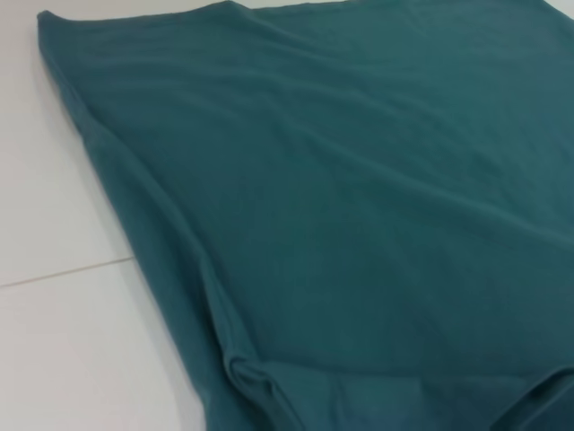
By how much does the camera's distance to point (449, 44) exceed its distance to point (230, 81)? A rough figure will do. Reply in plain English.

By about 8 cm.

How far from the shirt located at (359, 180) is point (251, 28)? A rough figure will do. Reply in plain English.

Around 24 cm.

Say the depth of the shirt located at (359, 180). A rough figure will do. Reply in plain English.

35 cm, roughly.

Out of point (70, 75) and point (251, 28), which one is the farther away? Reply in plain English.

Point (251, 28) is deeper.

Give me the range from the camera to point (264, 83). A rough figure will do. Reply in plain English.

Around 44 cm.

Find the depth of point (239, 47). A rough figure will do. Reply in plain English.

Estimated at 49 cm.

